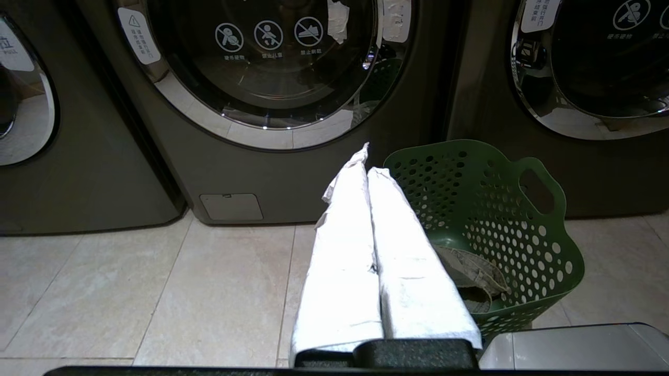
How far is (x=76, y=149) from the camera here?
817 millimetres

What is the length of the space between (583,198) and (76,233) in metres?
1.469

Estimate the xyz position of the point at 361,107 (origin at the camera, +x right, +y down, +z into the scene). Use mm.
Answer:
(59, -177, 736)

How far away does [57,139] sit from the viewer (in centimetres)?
79.2

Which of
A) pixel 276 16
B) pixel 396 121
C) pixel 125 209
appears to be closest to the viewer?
pixel 276 16

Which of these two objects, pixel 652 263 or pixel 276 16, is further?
pixel 652 263

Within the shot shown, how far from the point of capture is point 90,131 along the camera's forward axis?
2.581 ft

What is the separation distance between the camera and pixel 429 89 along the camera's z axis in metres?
0.735

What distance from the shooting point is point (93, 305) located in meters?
0.872

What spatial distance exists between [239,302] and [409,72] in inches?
26.63

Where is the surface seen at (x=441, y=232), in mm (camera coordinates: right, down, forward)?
(296, 120, 934)

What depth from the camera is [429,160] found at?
0.801 meters

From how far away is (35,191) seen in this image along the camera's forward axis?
2.974 feet

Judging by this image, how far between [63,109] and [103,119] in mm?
77

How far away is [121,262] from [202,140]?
0.475m

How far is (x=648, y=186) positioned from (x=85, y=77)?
1348 mm

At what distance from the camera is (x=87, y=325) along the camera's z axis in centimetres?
83.6

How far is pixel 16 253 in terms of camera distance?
100.6 cm

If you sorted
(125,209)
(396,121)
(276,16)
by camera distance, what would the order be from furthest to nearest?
(125,209), (396,121), (276,16)

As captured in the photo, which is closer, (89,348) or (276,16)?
(276,16)

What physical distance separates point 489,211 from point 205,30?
716mm

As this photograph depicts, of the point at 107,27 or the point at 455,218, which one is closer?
the point at 107,27

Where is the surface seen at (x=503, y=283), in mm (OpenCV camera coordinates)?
(381, 215, 757)
